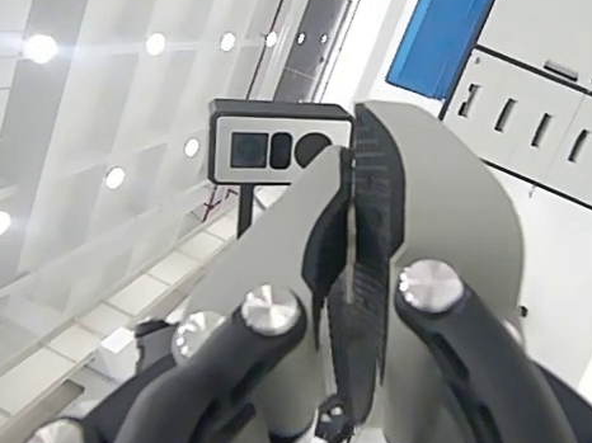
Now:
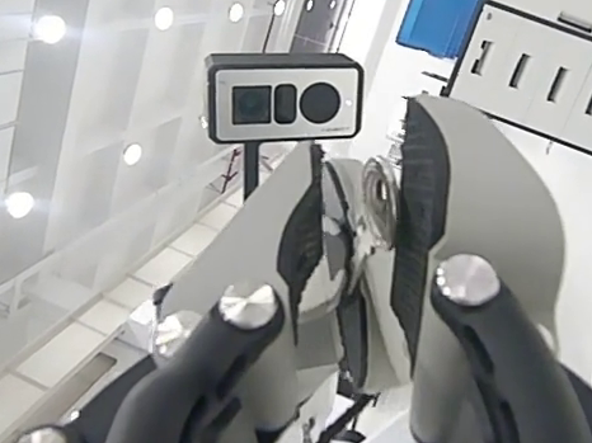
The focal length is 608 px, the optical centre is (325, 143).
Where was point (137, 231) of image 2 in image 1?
[115, 255]
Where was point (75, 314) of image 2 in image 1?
[45, 338]
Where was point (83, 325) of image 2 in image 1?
[52, 351]
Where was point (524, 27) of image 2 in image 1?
[511, 72]
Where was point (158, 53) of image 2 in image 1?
[147, 78]
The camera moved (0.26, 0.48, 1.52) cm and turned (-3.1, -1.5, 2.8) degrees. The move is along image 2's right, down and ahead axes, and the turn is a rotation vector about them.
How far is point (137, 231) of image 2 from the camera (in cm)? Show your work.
Match in image 1: (115, 255)
Lens distortion: small
With the camera's turn undone = (115, 255) rotated by (3.1, 1.5, -2.8) degrees = (139, 230)
Parallax in x = 139 − 137 = 2 px, too small to triangulate
Depth by eye ≈ 577.6 cm
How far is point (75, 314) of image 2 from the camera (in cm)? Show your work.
Match in image 1: (45, 338)
Lens distortion: too large to triangulate
Depth by eye ≈ 528.3 cm
